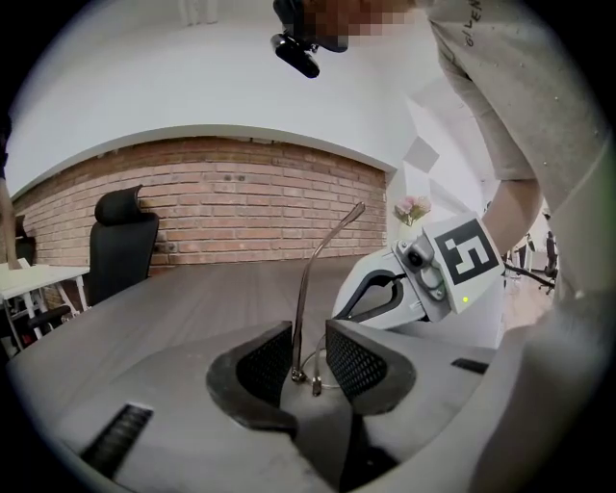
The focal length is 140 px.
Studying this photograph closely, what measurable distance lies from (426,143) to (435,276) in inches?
50.77

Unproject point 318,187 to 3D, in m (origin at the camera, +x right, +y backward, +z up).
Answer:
(0.055, -0.861, 0.367)

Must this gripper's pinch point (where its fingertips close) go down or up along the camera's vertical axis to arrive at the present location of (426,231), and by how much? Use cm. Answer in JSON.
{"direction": "up", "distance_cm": 6.9}

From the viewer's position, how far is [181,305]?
0.764 ft

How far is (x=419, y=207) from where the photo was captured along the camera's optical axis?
17.69 inches

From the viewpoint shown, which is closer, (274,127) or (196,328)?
(196,328)

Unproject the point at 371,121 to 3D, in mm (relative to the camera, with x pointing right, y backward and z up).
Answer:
(461, -836, 930)

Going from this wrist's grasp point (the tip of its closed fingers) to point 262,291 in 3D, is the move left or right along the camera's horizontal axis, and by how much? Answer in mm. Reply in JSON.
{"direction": "left", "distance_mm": 126}

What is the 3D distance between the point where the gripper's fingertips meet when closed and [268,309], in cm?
18.4

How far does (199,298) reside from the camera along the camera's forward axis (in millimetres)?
278

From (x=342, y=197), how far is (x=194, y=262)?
94.8 centimetres

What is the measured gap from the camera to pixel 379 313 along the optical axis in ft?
0.491

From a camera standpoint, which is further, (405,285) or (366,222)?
(366,222)

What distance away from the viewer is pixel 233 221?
2.260 feet

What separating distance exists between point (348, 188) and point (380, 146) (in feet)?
1.360

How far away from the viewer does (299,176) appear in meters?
0.812

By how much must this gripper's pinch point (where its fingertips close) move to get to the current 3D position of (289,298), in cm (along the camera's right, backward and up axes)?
(-5.2, -19.8, -6.3)

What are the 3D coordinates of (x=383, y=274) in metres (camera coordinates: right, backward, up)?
(0.091, -0.164, -0.035)

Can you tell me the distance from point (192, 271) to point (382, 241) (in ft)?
4.077

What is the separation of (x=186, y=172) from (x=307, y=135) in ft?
2.202

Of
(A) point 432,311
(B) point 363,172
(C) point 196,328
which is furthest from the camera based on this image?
(B) point 363,172

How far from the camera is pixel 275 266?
2.080ft

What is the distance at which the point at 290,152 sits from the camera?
77.8 cm

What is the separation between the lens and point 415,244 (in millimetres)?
134

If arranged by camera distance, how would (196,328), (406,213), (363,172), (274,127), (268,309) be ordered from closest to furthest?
(196,328) → (268,309) → (406,213) → (274,127) → (363,172)

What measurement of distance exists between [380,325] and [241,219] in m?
0.745

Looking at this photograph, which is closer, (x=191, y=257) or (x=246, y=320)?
(x=246, y=320)
